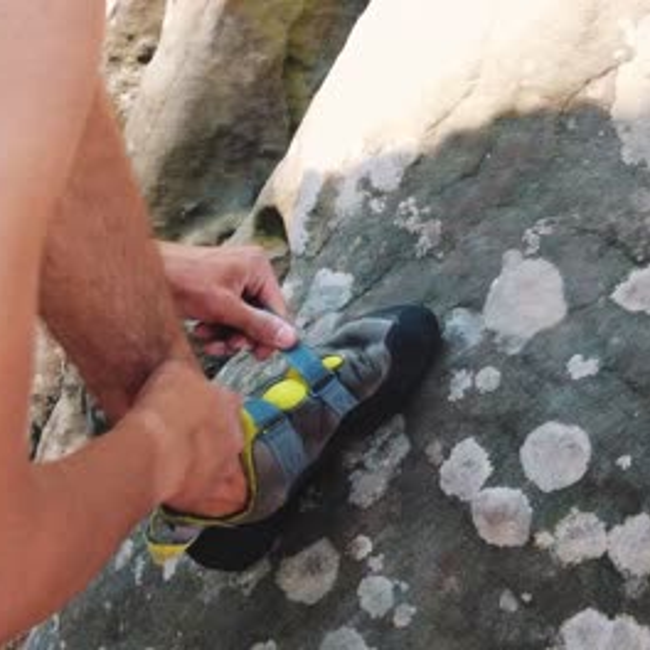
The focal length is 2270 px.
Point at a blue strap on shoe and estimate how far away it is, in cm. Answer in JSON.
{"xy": [279, 437], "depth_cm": 169.9}
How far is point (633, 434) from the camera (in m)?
1.690
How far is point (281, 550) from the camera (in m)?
1.766
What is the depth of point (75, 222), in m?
1.605
